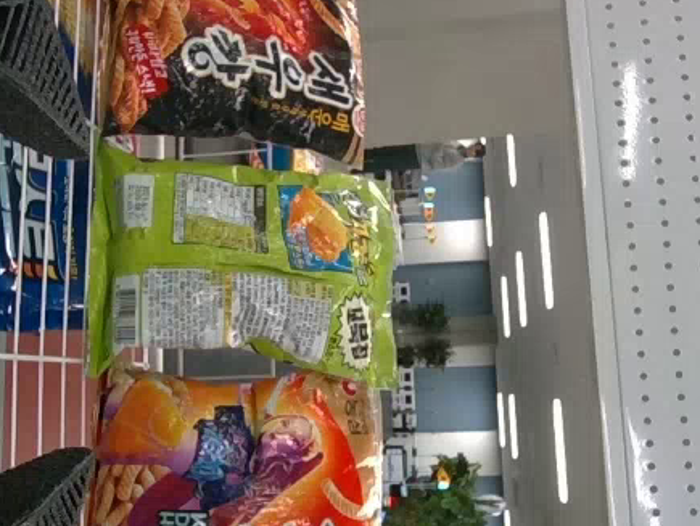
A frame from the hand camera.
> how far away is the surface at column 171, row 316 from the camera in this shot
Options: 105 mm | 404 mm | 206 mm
404 mm
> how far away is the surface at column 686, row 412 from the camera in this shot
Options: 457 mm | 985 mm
457 mm
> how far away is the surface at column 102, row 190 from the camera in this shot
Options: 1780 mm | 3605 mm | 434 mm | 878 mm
434 mm
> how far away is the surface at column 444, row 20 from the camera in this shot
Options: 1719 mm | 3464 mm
1719 mm
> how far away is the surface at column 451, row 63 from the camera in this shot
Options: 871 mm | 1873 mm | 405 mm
1873 mm
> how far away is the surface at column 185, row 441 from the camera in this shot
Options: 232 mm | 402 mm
402 mm
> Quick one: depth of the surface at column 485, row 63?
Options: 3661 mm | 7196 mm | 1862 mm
1862 mm
